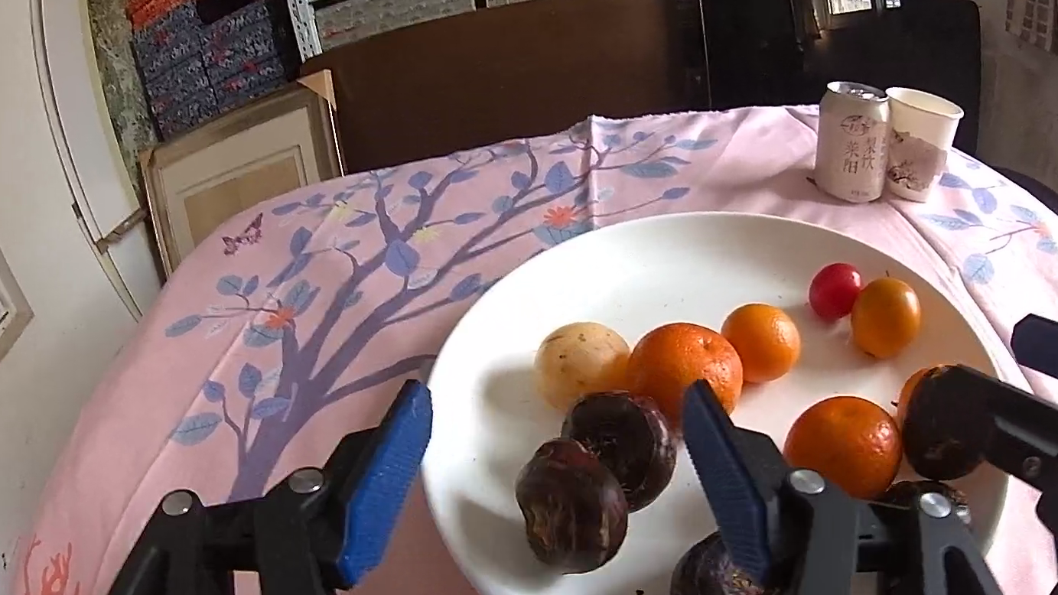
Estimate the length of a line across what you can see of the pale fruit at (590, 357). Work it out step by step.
True size ≈ 4.1 cm
Edge pixels: (537, 379), (627, 343)
Size in pixels = sqrt((627 - 537)^2 + (379 - 343)^2) = 97 px
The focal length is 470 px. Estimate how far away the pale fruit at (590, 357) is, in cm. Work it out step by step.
Distance from the camera = focal length * true size / size in pixels = 470 * 4.1 / 97 = 19.9 cm
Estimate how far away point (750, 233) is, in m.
0.266
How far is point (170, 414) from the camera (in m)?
0.224
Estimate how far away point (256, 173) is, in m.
0.961
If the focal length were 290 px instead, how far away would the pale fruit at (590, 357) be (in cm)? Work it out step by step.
Distance from the camera = focal length * true size / size in pixels = 290 * 4.1 / 97 = 12.3 cm
